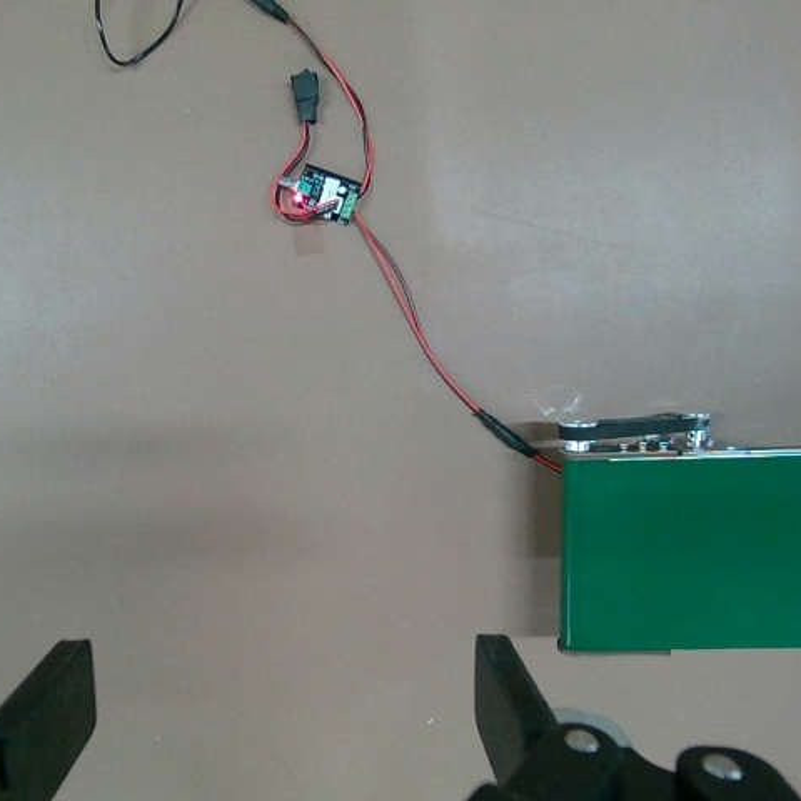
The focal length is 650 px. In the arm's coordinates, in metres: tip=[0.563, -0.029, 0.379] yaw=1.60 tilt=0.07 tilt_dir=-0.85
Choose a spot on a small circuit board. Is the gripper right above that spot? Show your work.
Small circuit board: at (324, 191)
Spot straight below the gripper: (343, 418)
Offset right in the picture: about -0.011 m
Offset up in the picture: about 0.185 m
Picture right, in the arm's axes = (cos(yaw), sin(yaw)) = (cos(1.60), sin(1.60)) = (-0.029, 1.000)
Picture up, in the arm's axes = (-sin(yaw), cos(yaw)) = (-1.000, -0.029)
Move = offset right * picture right + offset up * picture up = -0.011 * (-0.029, 1.000) + 0.185 * (-1.000, -0.029) = (-0.185, -0.016) m
New position = tip + move = (0.563, -0.029) + (-0.185, -0.016) = (0.378, -0.045) m
Length of the move = sqrt((-0.185)^2 + (-0.016)^2) = 0.186 m
Lined up (within 0.02 m)? 0.186 >= 0.02, so no
